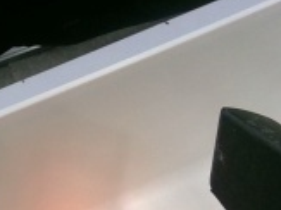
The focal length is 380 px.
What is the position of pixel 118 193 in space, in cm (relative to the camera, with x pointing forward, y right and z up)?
(20.2, -1.2, -4.8)

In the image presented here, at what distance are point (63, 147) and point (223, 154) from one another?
0.249ft

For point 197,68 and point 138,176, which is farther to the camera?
point 138,176

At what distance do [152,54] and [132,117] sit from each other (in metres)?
0.03

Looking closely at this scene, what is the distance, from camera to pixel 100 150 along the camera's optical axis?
0.567 feet

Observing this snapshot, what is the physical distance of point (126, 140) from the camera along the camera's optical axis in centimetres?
17.7

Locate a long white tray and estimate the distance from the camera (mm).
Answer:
(187, 92), 176 mm

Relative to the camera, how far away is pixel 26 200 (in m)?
0.17

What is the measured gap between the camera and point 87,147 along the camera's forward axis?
0.17 m

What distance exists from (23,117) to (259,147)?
3.36 inches

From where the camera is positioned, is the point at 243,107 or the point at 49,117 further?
the point at 243,107

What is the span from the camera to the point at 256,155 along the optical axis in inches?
3.70

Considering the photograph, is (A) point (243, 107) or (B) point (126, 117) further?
(A) point (243, 107)

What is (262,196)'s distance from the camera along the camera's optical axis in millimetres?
90

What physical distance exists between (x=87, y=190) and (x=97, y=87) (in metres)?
0.07

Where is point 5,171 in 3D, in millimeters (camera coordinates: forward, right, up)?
(151, -57, -28)

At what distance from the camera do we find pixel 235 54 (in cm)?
17.5

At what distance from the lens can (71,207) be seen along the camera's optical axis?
0.625ft
